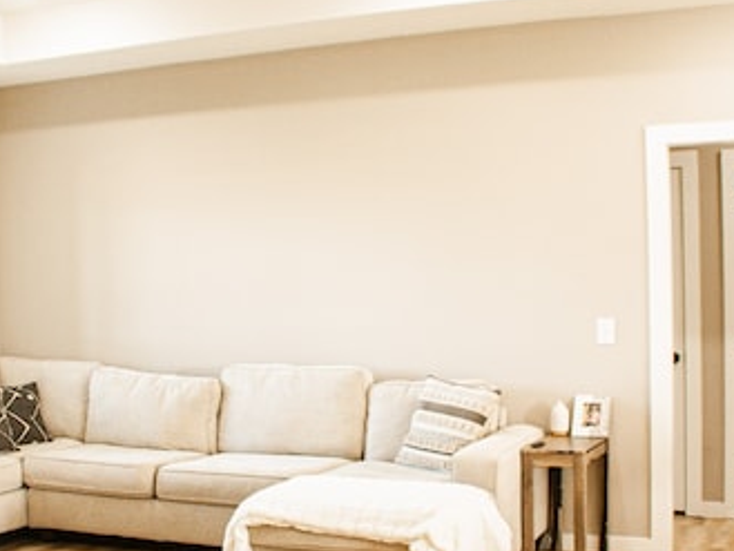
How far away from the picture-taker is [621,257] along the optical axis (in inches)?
214

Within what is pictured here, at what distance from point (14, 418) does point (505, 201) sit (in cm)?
290

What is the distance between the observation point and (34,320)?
22.5ft

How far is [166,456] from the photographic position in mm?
5701

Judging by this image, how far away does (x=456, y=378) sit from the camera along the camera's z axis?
572 centimetres

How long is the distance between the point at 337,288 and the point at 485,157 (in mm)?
1059

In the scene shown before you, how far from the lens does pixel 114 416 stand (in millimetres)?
6106

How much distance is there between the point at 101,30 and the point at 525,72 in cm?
226

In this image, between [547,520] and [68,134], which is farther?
[68,134]

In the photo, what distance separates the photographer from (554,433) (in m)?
5.35

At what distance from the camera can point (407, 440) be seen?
5.25 meters

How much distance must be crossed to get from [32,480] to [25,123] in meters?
2.36

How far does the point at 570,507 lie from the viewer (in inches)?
217

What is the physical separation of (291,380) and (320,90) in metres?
1.57

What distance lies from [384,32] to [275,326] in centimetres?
170

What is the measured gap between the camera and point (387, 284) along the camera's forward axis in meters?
5.88

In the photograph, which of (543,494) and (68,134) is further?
(68,134)

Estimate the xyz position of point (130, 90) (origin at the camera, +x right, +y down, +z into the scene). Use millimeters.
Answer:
(-1400, -1095, 6539)

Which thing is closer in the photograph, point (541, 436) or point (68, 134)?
point (541, 436)

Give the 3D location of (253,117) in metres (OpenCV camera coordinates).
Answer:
(-0.63, -0.88, 6.18)

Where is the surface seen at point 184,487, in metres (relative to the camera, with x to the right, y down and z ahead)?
(-0.89, 1.03, 5.34)
